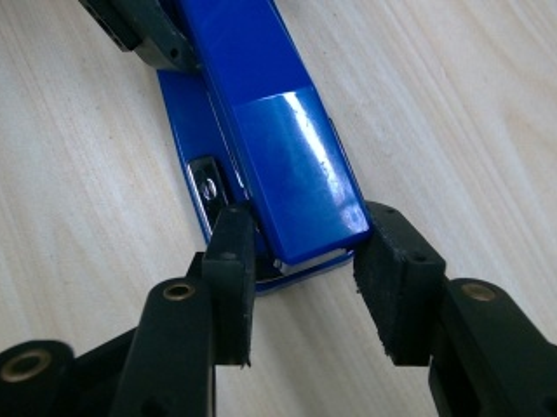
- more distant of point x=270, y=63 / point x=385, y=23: Point x=385, y=23.
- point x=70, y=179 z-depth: 144 mm.
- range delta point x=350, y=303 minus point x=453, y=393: 73 mm.
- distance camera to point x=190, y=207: 144 mm.
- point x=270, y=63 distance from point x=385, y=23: 93 mm.
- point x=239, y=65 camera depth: 89 mm.
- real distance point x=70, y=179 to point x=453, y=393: 142 mm.
